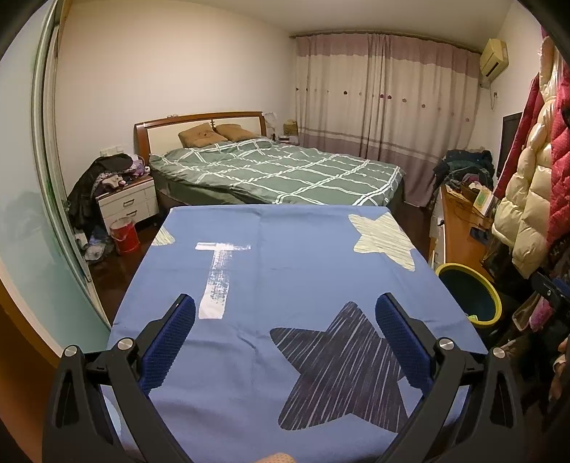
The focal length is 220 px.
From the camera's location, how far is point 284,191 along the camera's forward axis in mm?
1237

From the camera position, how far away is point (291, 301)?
334 millimetres

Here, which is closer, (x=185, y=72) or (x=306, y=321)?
(x=306, y=321)

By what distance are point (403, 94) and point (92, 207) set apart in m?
3.744

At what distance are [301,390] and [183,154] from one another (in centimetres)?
218.3

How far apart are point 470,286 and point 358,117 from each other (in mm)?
2992

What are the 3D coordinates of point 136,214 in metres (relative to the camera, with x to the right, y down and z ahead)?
(-1.343, -0.162, 1.695)

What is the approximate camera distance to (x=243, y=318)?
0.981ft

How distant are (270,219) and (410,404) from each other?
1.581ft

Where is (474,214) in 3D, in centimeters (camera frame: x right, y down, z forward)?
(141.3, -13.7, 121.2)

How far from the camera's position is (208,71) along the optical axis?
2.071 meters

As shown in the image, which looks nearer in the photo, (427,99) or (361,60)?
(427,99)

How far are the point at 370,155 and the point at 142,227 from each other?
301.2 centimetres

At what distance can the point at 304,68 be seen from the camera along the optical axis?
2898mm

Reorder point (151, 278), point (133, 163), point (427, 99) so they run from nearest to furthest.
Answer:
point (151, 278)
point (133, 163)
point (427, 99)

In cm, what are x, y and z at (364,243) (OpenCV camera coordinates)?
(18.3, 2.6, 48.8)

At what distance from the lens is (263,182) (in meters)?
1.350

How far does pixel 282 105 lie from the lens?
10.676 feet

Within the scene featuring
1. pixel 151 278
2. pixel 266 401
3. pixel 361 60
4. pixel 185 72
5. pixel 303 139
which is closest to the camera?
pixel 266 401

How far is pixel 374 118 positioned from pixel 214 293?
3.187m

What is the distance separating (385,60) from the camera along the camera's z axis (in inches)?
85.21

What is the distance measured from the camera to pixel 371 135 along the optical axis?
279.7 cm

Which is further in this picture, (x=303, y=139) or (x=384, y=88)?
(x=303, y=139)
